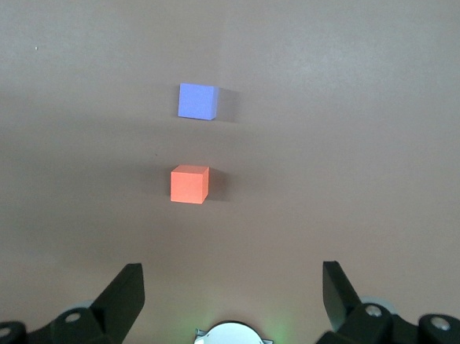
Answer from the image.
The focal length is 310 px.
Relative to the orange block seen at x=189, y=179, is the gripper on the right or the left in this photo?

right

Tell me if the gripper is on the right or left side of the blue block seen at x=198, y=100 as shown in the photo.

right

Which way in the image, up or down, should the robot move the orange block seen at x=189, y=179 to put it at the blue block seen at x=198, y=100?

up

